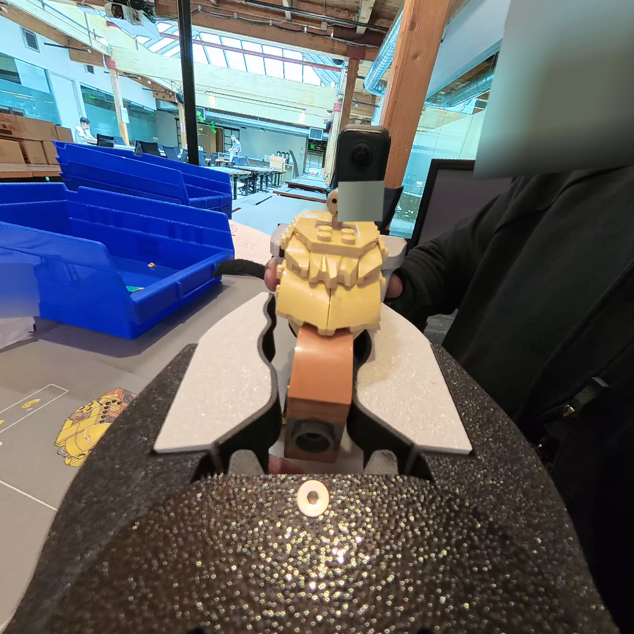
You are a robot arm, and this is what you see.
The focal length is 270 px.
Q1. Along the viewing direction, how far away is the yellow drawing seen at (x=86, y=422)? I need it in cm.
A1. about 18.6 cm

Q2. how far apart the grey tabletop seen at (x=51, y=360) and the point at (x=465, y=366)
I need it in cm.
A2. about 40.9 cm

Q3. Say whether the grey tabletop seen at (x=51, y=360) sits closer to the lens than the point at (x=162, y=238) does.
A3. yes

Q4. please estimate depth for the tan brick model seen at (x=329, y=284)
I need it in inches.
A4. about 3.3 in

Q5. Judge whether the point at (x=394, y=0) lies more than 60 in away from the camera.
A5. yes

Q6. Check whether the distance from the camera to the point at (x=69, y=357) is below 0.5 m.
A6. yes

